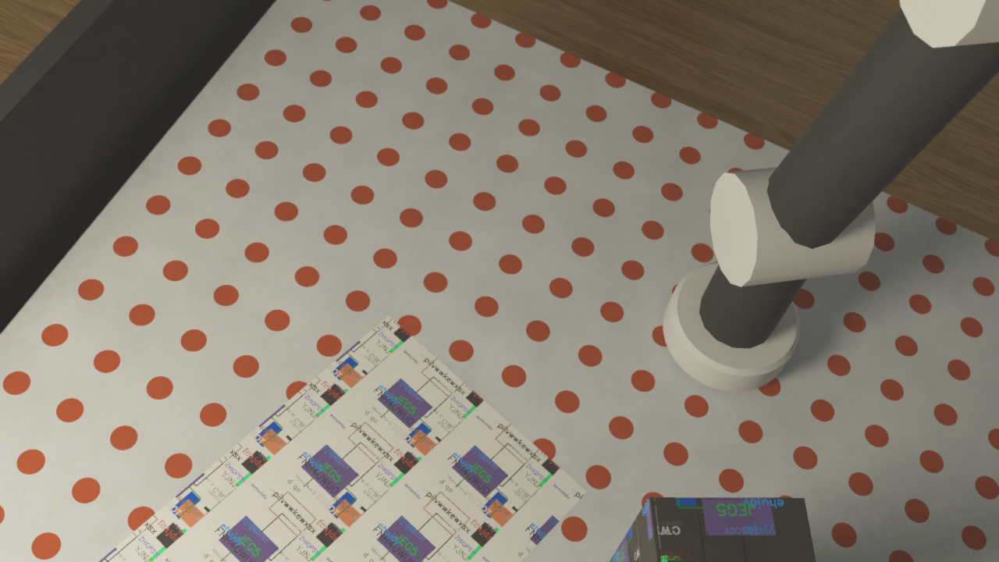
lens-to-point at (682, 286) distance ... 98.9 cm
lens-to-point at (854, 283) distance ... 105.4 cm
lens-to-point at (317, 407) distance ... 93.3 cm
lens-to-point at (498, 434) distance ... 94.0 cm
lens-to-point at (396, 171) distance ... 105.7 cm
